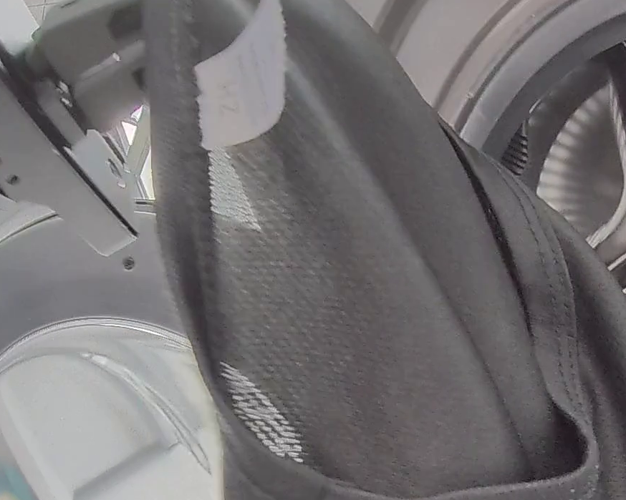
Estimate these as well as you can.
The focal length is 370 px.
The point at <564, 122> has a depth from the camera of 16 in.
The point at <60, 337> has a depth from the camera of 9 in.
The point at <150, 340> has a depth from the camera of 9 in.
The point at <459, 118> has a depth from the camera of 8 in.
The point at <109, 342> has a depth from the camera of 9 in.
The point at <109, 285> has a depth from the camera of 9 in.
